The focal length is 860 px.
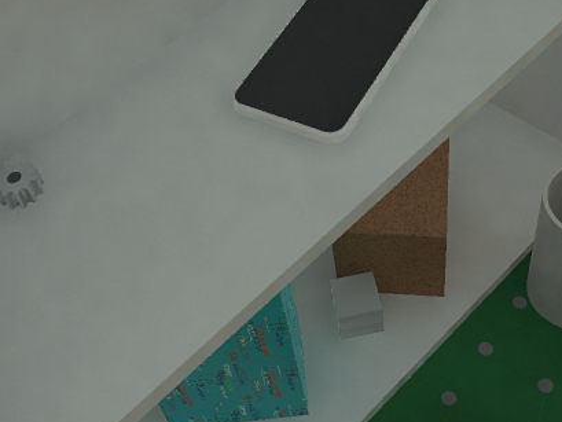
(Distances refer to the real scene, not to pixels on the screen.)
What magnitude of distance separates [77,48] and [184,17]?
7.4 cm

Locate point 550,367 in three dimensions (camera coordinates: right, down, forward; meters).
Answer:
(0.187, 0.109, 0.610)

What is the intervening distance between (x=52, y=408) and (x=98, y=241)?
0.285ft

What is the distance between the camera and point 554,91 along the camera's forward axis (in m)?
0.680

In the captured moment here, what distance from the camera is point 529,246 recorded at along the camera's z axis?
660 mm

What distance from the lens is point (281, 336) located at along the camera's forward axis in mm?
509

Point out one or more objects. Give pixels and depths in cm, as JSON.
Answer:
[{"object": "phone", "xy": [340, 46], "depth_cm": 47.2}, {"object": "gear", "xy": [18, 184], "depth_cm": 43.6}, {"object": "block", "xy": [357, 305], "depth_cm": 60.8}]

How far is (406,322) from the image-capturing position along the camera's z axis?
63.2 centimetres

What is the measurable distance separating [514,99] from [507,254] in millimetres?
145

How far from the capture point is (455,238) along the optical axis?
669mm

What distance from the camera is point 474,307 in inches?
25.22

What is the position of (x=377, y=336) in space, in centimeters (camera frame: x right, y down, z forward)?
(6.9, 9.0, 62.8)

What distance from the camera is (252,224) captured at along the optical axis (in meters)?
0.417

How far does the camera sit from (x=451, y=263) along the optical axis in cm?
65.7
